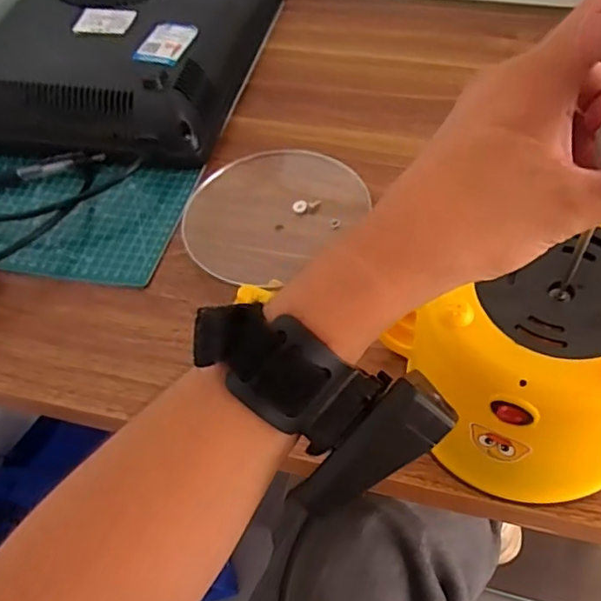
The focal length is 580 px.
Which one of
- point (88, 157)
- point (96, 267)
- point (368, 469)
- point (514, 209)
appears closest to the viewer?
point (514, 209)

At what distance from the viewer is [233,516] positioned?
0.230 metres

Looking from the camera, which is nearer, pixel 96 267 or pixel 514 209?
pixel 514 209

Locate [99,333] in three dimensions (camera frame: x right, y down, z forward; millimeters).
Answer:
(-162, 29, 496)

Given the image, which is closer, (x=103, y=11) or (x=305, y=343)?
(x=305, y=343)

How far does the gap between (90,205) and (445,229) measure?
1.466ft

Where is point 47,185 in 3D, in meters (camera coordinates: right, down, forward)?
(-0.239, -0.106, 0.605)

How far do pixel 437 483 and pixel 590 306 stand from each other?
5.85 inches

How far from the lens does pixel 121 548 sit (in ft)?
0.692

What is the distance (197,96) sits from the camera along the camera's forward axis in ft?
1.935

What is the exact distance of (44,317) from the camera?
50.3cm

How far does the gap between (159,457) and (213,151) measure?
43.7 cm

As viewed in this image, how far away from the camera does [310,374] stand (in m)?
0.209

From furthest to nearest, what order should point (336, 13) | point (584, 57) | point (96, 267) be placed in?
1. point (336, 13)
2. point (96, 267)
3. point (584, 57)

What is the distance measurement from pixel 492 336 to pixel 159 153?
390mm

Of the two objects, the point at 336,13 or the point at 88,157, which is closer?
the point at 88,157

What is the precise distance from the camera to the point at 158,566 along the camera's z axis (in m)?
0.216

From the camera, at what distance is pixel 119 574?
211 millimetres

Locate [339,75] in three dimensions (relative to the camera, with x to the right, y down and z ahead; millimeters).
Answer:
(47, -247, 677)

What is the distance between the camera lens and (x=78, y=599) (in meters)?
0.207

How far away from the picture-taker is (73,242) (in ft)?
1.804

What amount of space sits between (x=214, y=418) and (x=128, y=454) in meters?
0.038
